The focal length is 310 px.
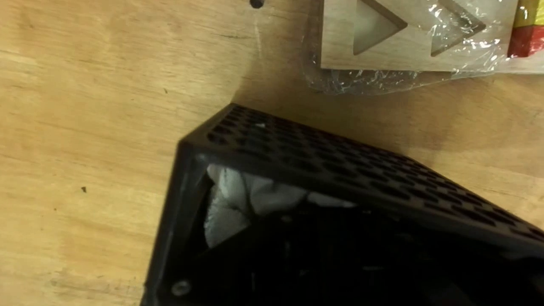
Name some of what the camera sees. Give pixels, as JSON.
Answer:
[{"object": "crate", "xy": [323, 170]}]

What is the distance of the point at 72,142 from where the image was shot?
0.715 feet

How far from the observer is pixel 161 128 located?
0.712 ft

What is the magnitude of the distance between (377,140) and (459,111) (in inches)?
2.36

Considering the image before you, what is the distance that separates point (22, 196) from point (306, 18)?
23.7 centimetres

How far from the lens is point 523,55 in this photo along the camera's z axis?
18.5cm

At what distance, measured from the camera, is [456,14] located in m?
0.186

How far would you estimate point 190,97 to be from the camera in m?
0.212

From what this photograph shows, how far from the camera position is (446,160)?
0.746 ft

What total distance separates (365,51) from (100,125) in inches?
7.19

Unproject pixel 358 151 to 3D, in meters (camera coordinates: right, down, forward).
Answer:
(0.049, -0.002, 0.179)

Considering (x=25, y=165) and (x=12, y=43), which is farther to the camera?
(x=25, y=165)

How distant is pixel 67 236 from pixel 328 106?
216mm

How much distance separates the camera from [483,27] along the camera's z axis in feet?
0.618

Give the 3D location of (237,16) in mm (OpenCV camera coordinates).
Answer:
(-23, -89, 200)

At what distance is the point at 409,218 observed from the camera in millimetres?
101

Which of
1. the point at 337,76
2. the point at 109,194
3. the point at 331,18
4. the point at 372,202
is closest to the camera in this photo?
the point at 372,202

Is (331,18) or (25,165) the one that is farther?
(25,165)
